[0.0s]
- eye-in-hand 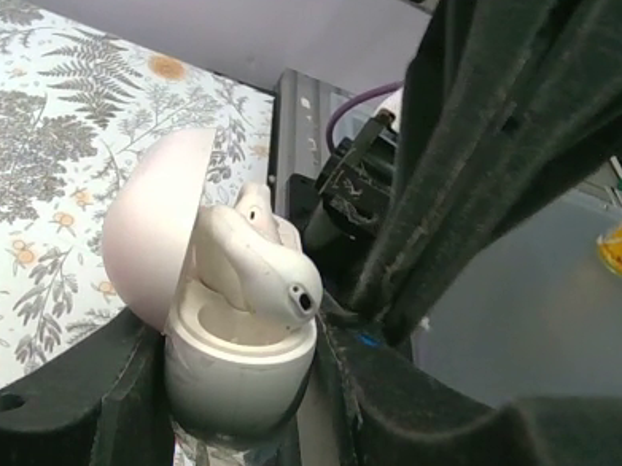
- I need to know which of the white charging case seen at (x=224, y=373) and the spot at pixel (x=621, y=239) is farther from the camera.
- the spot at pixel (x=621, y=239)
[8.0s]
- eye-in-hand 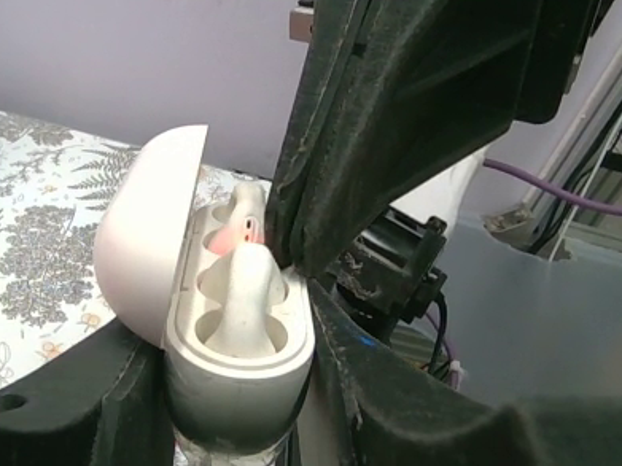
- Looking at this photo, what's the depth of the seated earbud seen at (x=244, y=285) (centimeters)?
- around 9.6 cm
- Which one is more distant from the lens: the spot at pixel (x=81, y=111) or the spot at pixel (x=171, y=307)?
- the spot at pixel (x=81, y=111)
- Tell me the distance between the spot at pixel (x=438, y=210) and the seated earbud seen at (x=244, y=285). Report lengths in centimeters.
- around 38.2 cm
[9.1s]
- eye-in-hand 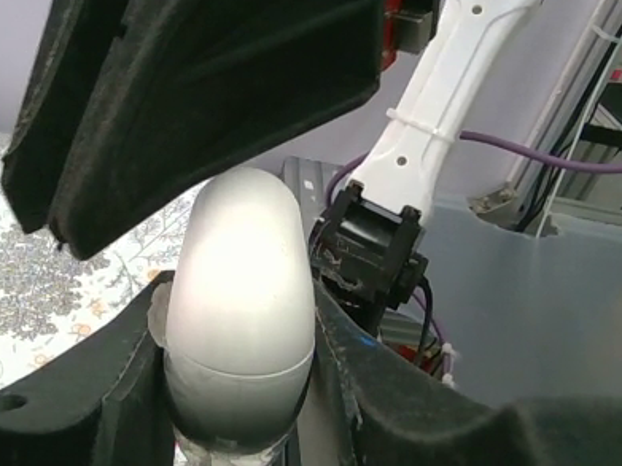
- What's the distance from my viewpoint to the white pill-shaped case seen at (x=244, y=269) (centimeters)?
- around 9.7 cm
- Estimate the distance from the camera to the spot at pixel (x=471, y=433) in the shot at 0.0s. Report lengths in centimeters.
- around 4.1 cm
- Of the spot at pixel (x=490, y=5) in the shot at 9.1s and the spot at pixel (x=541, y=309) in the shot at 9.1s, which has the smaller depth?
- the spot at pixel (x=490, y=5) in the shot at 9.1s
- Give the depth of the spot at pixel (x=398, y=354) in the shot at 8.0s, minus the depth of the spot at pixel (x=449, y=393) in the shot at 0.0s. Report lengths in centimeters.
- 49.4 cm
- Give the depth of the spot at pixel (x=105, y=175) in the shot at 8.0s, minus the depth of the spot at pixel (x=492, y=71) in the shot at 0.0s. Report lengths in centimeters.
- 54.5 cm
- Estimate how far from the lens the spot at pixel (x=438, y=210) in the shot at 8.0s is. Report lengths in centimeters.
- around 46.4 cm
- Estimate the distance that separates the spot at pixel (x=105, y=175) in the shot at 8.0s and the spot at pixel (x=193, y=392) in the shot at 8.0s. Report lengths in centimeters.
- around 59.5 cm
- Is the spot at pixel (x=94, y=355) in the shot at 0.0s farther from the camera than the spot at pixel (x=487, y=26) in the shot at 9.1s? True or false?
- false
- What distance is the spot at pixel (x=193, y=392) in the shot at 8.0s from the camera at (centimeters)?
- around 9.4 cm
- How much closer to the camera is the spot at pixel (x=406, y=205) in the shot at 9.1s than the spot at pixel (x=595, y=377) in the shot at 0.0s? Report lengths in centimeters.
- 15.9 cm
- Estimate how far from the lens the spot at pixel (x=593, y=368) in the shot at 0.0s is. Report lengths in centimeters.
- around 63.1 cm
